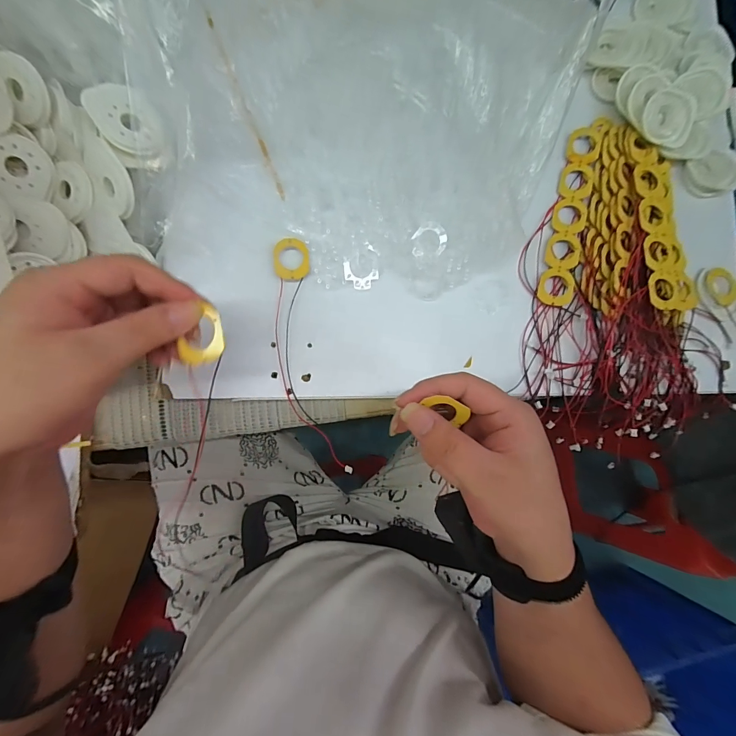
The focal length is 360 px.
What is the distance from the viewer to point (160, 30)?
275mm

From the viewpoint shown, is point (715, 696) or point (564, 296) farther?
point (715, 696)

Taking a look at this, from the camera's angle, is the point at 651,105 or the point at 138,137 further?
the point at 651,105

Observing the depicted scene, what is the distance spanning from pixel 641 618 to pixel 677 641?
8.3 cm

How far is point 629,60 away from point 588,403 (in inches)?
13.92

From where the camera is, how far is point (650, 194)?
0.36 metres

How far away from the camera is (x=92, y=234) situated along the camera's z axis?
0.31 meters

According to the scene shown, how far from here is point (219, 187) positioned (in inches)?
12.58

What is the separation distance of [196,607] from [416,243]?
489 mm

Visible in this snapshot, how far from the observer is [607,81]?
1.250 ft

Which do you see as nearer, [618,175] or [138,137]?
[138,137]

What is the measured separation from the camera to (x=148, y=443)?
0.34 meters

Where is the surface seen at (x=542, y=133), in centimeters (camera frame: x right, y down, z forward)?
(16.1, -21.7, 33.1)

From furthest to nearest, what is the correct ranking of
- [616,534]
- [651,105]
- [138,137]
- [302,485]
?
[616,534], [302,485], [651,105], [138,137]

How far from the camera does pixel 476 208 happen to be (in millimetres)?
342

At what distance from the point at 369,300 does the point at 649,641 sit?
1018 millimetres

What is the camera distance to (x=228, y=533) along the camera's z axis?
0.47m

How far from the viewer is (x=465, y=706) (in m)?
0.26

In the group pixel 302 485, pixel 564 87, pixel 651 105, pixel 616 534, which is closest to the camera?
pixel 564 87

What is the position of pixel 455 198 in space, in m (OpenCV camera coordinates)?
(0.083, -0.162, 0.343)

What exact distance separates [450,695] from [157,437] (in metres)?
0.32

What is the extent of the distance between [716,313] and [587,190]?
18.9 cm

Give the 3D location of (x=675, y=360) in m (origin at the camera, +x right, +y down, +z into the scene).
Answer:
(0.309, -0.007, 0.360)
